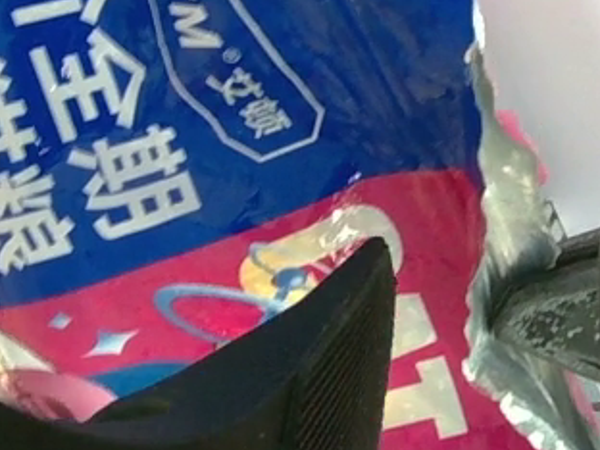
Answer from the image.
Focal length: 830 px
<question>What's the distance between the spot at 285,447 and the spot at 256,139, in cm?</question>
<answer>around 9.7 cm</answer>
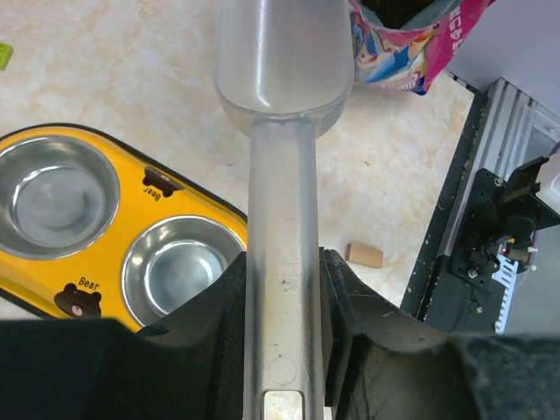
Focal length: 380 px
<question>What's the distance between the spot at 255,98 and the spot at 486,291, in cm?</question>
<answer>around 55.5 cm</answer>
